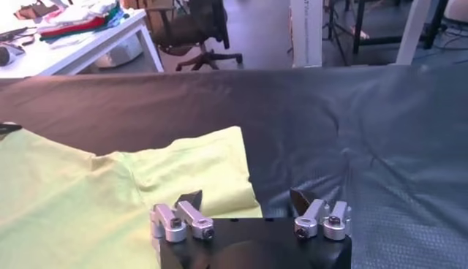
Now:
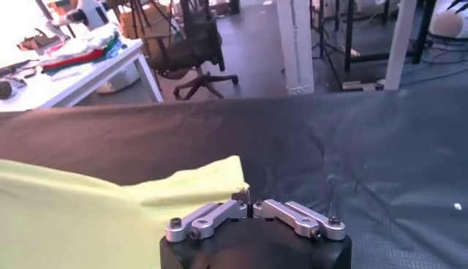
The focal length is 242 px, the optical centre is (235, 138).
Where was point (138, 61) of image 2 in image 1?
[141, 33]
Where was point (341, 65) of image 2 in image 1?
[349, 47]
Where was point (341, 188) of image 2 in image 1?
[356, 162]
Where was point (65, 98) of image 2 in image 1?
[65, 67]
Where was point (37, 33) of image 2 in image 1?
[35, 2]
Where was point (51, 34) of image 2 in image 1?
[49, 3]
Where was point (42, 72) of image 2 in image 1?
[41, 39]
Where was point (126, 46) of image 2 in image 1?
[128, 16]
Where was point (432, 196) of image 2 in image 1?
[454, 172]
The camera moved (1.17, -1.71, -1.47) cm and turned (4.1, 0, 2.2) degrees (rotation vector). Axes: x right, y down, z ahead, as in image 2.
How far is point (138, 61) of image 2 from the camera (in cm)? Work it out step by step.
In image 1: (141, 33)
Lens distortion: small
Corrected for the turn = (141, 33) rotated by (-4.1, 0, -2.2) degrees = (140, 57)
Parallax in y = 57 − 61 = -4 px, too small to triangulate
Depth ≈ 110.9 cm
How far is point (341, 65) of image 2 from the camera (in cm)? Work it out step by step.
In image 1: (349, 47)
Lens distortion: small
Corrected for the turn = (349, 47) rotated by (-4.1, 0, -2.2) degrees = (343, 62)
Parallax in y = 62 − 65 = -3 px, too small to triangulate
Depth ≈ 203.1 cm
